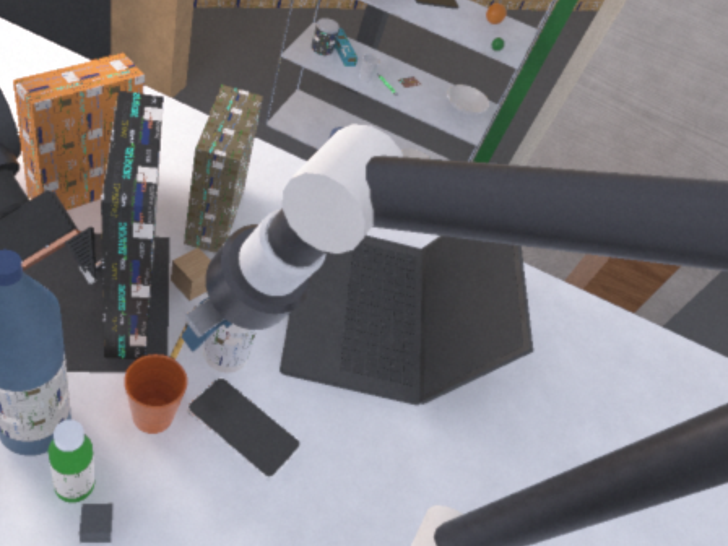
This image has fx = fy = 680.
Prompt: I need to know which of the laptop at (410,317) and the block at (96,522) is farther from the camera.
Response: the laptop

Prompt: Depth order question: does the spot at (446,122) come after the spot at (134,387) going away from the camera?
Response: yes

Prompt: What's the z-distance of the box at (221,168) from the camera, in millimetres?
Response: 941 mm

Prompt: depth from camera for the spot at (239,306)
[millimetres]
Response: 479 mm

